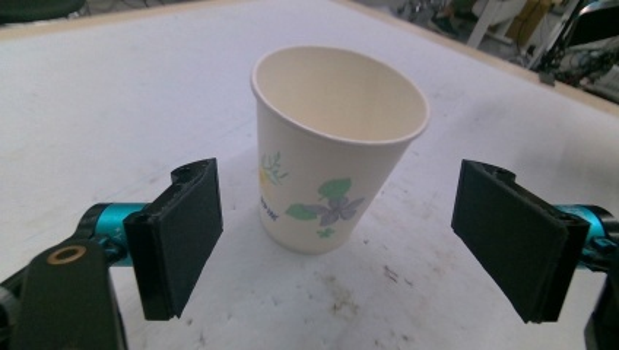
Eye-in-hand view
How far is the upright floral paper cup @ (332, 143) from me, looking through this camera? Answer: 4.0in
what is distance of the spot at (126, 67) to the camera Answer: 10.1in
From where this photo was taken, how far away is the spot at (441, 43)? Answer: 19.2in
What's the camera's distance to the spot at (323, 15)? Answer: 17.6in
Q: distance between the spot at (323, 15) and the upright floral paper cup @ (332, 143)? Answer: 16.1in
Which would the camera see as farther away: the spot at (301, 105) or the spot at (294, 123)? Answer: the spot at (301, 105)
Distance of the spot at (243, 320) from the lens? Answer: 5.2in
